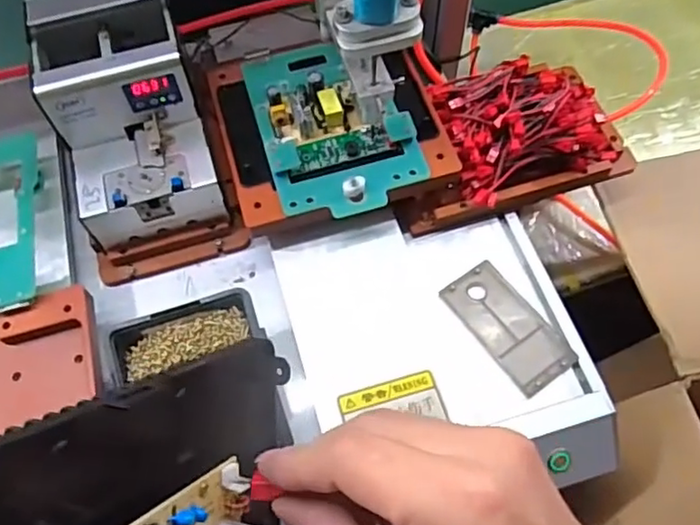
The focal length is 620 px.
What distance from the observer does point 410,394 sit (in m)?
0.500

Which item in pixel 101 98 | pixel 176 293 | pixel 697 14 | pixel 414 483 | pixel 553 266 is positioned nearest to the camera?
pixel 414 483

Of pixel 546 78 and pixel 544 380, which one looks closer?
pixel 544 380

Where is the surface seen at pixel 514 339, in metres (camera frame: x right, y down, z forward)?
(0.144, 0.067, 0.545)

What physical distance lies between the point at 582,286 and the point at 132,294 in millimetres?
502

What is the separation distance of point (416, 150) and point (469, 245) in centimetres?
10.5

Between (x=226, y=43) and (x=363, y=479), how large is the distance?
1.965 feet

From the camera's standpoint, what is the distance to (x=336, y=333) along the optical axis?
1.753ft

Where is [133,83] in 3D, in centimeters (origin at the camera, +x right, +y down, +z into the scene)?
(-18.0, -14.9, 51.0)

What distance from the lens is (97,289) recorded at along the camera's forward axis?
1.878ft

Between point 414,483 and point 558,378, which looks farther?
point 558,378

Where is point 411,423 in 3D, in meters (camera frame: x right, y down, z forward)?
(0.021, 0.056, 0.215)

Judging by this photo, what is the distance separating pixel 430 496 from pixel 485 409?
0.342 metres

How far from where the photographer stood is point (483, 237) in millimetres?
595

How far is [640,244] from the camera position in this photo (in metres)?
0.618

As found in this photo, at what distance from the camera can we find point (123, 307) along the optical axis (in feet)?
1.861

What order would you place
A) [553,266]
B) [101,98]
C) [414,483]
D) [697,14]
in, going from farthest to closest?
[697,14] → [553,266] → [101,98] → [414,483]

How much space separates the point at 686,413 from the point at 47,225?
608mm

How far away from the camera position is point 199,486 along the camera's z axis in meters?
0.228

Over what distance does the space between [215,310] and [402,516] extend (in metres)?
0.342

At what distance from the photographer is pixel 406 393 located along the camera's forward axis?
50.1 cm

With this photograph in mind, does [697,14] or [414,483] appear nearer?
[414,483]

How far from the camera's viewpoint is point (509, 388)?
525mm
